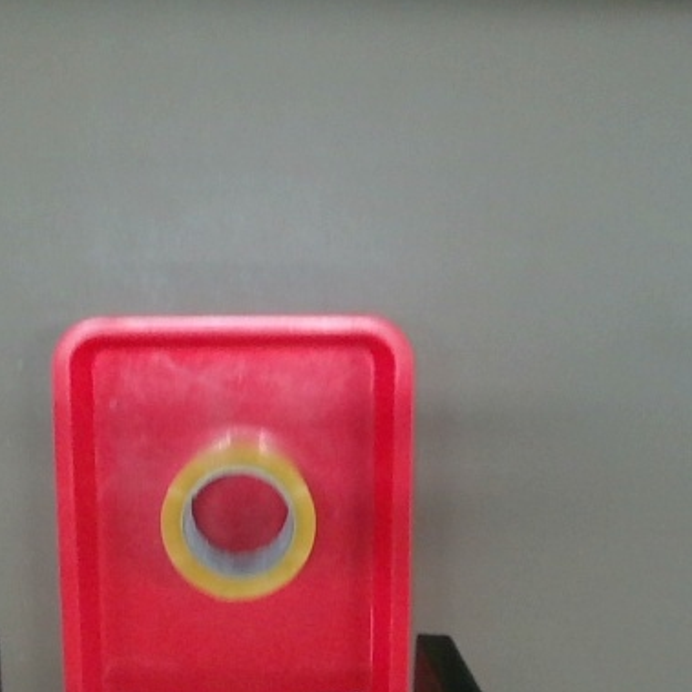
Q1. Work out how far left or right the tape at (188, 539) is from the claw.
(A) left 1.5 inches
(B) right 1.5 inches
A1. A

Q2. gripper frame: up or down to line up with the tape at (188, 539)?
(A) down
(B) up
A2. A

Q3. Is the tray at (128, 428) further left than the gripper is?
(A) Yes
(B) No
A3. A

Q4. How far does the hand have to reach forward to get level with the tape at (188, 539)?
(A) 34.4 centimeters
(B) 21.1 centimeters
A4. A

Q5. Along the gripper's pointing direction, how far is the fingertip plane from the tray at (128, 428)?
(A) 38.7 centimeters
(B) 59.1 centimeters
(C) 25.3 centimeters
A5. A

